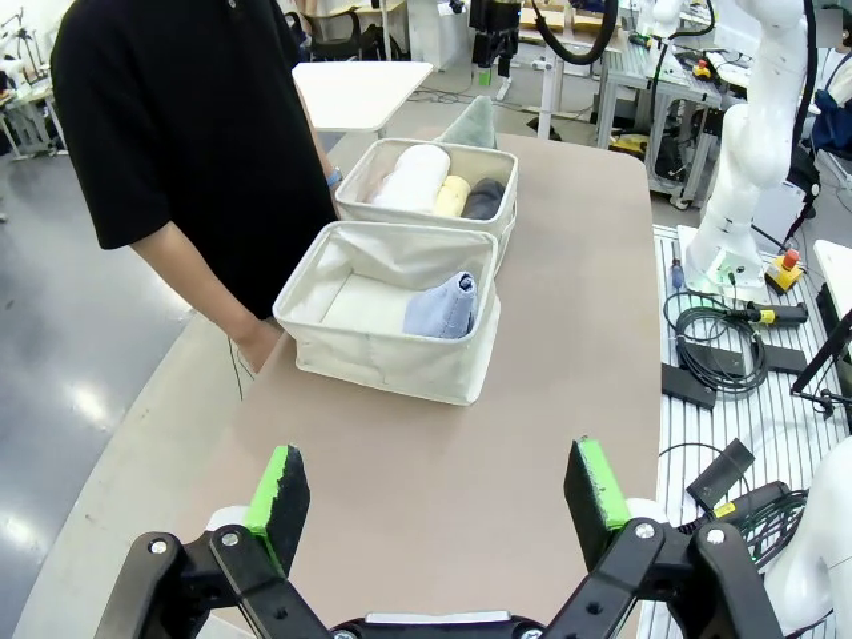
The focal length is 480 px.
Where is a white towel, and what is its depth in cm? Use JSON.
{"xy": [409, 189], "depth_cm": 78.2}
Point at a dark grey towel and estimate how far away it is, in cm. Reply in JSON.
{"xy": [486, 196], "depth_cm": 85.5}
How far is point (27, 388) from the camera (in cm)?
180.9
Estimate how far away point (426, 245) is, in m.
0.73
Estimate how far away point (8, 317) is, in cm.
215.2
